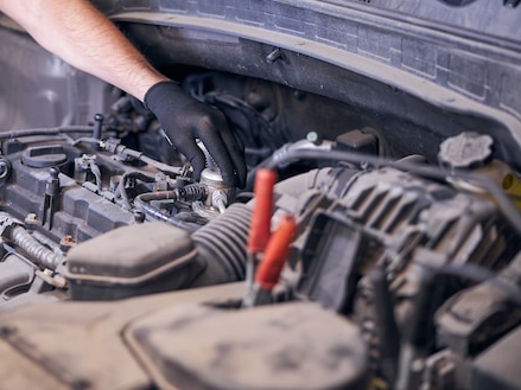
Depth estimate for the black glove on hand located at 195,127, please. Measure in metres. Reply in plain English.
The photo places the black glove on hand located at 195,127 at a depth of 1.95 meters.
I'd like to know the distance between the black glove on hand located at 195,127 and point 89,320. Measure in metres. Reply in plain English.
The distance from the black glove on hand located at 195,127 to point 89,320 is 0.56 meters.
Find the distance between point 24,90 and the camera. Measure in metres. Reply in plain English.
From the lens, point 24,90 is about 2.33 meters away.
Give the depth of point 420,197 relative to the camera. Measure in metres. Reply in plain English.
From the viewpoint of this photo, point 420,197 is 1.50 meters away.
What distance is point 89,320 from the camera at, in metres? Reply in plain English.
The estimated depth of point 89,320 from the camera is 1.46 meters.
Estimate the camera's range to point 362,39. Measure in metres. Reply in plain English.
From the viewpoint of this photo, point 362,39 is 1.82 meters away.
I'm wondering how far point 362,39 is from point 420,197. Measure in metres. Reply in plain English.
The real-world distance between point 420,197 and point 362,39 is approximately 0.38 meters.
